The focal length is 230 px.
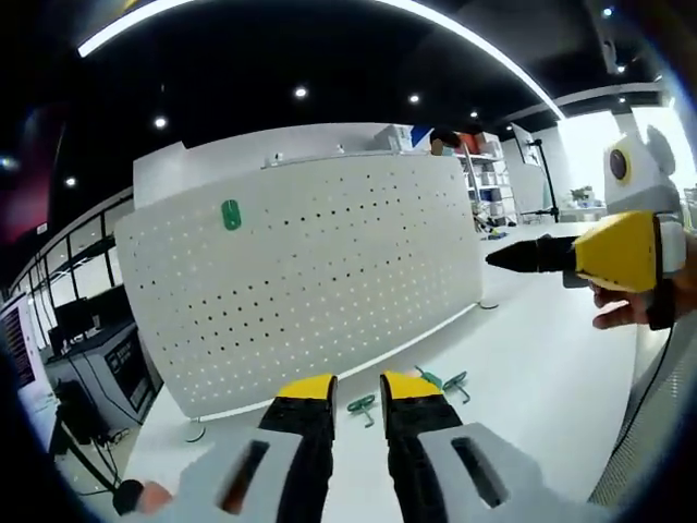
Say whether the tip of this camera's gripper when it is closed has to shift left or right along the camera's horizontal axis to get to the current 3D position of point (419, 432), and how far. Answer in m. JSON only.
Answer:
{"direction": "right", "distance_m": 0.022}

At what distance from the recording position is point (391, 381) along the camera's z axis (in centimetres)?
9.5

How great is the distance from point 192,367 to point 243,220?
0.251m

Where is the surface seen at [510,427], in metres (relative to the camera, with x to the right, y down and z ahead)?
(0.182, 0.188, 0.172)

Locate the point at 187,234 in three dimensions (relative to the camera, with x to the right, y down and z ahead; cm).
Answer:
(-24.2, -4.7, 26.9)

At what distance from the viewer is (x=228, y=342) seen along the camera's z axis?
302 millimetres

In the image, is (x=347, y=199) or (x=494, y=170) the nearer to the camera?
(x=347, y=199)

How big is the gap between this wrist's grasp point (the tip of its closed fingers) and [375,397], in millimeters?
228

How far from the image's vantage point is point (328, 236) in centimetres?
35.8

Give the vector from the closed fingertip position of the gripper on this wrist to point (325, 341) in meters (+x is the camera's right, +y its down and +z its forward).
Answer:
(-0.046, 0.073, 0.242)

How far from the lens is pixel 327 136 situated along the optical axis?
2784mm

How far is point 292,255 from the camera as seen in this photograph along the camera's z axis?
1.107ft

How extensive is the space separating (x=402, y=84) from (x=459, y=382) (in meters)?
3.445

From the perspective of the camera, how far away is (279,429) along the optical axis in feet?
0.197

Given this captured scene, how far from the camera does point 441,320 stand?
1.559 ft

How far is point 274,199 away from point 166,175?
2793 mm

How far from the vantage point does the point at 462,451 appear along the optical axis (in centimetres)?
4.5

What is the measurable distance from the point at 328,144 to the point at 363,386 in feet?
10.158

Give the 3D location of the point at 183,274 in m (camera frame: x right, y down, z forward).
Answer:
(-0.250, 0.010, 0.270)

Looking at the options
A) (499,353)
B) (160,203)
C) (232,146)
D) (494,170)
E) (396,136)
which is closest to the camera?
(160,203)

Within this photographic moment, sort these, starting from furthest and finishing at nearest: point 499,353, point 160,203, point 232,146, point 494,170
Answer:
point 494,170 > point 232,146 > point 499,353 > point 160,203

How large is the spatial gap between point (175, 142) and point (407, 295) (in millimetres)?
3189

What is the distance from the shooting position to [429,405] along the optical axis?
7.0 centimetres

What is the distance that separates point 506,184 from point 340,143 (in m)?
3.387

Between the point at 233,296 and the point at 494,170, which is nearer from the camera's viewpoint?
the point at 233,296

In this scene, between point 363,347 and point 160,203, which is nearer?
point 160,203

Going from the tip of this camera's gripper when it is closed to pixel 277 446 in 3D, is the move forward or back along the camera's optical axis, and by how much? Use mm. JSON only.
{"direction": "back", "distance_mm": 75}
